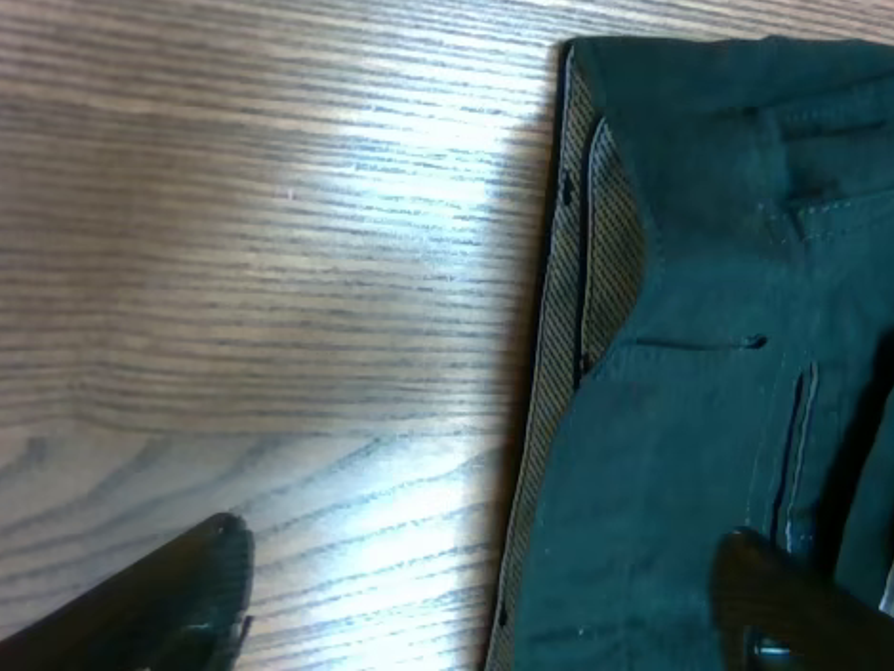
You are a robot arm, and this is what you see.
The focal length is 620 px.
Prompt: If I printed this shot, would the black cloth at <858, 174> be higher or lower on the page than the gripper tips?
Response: Higher.

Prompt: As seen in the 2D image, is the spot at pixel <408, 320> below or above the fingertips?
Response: Above.

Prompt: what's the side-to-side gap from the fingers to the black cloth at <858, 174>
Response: Right: 3.9 inches.

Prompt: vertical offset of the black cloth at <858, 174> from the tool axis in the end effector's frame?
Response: Up: 1.5 inches.

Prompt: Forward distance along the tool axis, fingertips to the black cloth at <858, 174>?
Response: 3.7 inches.

